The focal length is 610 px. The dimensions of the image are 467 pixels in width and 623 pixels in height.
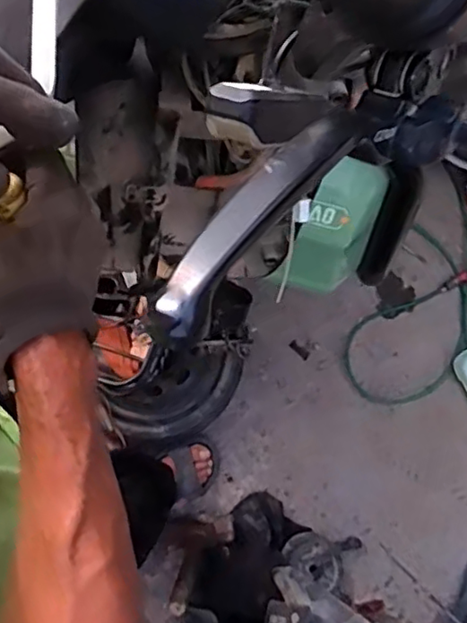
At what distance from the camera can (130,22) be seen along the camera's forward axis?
351 mm

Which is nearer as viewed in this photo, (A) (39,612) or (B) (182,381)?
(A) (39,612)

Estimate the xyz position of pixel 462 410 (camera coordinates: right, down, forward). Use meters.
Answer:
(0.497, 0.205, 1.410)

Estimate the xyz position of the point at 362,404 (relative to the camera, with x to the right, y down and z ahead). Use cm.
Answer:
(27.7, 19.3, 139.0)

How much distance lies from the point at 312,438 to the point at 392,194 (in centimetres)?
79.8

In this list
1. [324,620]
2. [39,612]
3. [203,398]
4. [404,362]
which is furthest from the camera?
[404,362]

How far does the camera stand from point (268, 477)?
1.35 metres

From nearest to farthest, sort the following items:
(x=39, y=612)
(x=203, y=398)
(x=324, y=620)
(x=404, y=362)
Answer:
1. (x=39, y=612)
2. (x=324, y=620)
3. (x=203, y=398)
4. (x=404, y=362)

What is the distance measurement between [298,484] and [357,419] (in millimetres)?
189

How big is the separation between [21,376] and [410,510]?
119.2 centimetres

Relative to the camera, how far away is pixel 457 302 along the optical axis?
1.42 m

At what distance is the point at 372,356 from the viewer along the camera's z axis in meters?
1.39

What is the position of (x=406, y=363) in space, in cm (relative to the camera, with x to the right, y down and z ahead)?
(37.9, 10.5, 140.8)

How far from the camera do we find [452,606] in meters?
1.29

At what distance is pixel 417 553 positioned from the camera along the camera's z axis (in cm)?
133.6

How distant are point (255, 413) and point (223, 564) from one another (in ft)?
0.98

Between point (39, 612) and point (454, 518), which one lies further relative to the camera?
point (454, 518)

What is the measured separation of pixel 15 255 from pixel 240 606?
3.573 feet

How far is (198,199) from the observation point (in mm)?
552

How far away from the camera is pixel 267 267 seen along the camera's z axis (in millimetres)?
620

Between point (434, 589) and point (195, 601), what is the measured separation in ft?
1.53

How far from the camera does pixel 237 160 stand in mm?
491

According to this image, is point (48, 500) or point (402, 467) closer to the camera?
point (48, 500)
